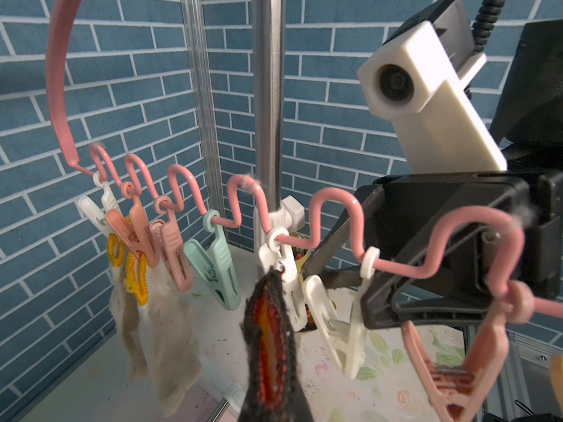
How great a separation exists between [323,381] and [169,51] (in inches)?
28.43

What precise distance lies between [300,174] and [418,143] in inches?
20.22

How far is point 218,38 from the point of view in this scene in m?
0.615

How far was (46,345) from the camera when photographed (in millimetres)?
465

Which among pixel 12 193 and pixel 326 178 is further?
pixel 326 178

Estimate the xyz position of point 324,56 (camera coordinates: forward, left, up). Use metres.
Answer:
(0.530, -0.083, 0.280)

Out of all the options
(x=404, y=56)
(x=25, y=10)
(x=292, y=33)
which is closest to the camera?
(x=404, y=56)

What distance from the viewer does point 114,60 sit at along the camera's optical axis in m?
0.480

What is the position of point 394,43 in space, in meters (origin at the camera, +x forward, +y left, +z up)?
(0.122, -0.050, 0.069)

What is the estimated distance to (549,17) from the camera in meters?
0.381

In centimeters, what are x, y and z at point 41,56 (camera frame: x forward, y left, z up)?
(38.6, 35.5, 21.3)

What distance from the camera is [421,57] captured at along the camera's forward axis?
0.116m

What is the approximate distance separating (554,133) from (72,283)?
26.62 inches

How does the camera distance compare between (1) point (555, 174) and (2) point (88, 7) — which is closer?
(1) point (555, 174)

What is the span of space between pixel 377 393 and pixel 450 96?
0.528 meters

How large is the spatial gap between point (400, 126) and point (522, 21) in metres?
0.416

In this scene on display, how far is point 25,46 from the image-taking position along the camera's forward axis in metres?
0.368

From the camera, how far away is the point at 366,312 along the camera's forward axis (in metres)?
0.123

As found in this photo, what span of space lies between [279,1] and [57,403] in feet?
2.162

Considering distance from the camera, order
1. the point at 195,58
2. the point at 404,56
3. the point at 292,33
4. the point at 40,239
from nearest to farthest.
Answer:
the point at 404,56 < the point at 40,239 < the point at 292,33 < the point at 195,58

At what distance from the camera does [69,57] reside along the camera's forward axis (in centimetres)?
41.8

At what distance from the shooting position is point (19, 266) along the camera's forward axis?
1.329 feet

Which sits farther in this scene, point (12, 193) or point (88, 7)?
point (88, 7)
